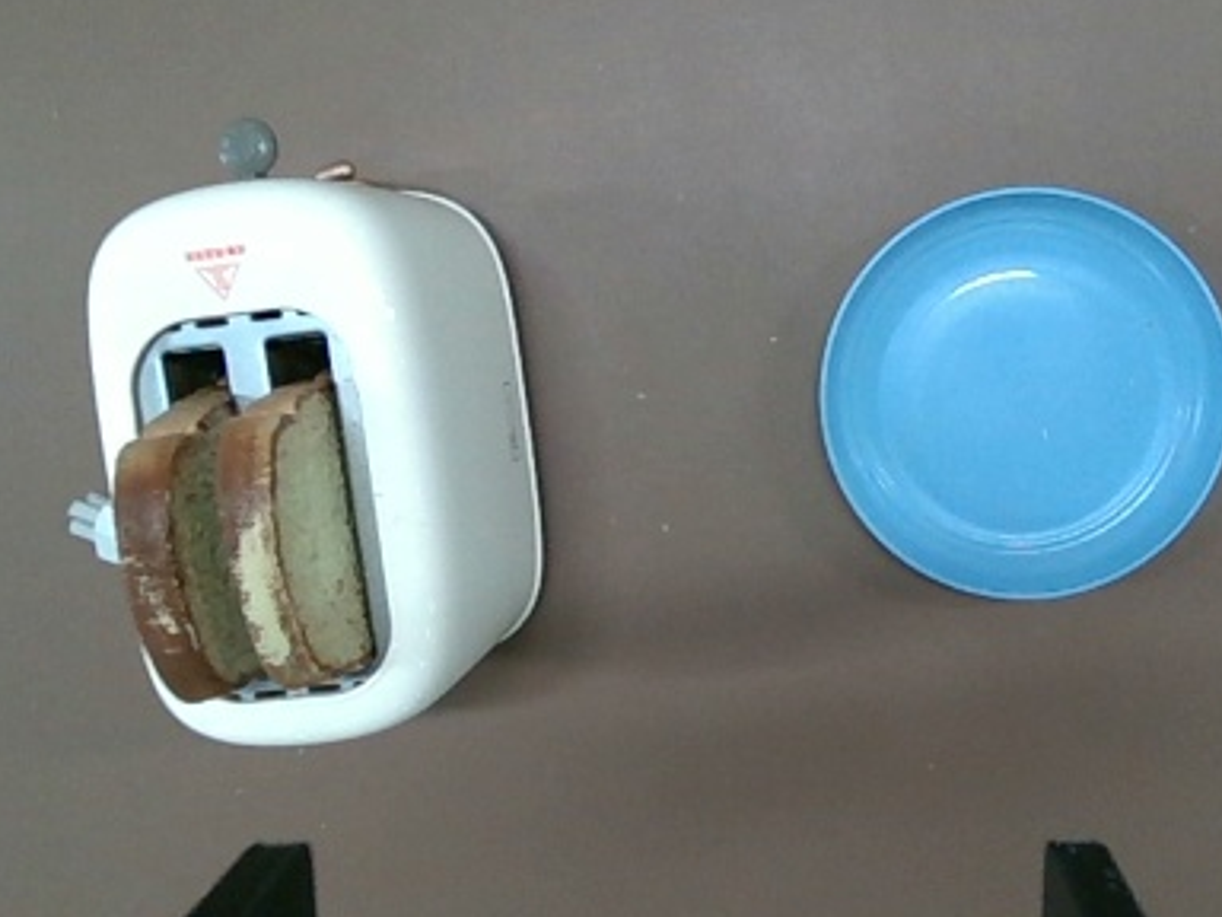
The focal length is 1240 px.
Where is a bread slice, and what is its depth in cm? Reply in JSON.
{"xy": [294, 555], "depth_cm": 42.4}
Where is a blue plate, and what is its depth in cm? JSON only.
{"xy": [1029, 386], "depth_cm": 61.0}
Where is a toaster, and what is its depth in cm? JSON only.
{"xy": [259, 284], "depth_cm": 46.5}
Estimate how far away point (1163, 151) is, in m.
0.60
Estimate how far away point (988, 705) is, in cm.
63.2
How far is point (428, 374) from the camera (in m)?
0.48
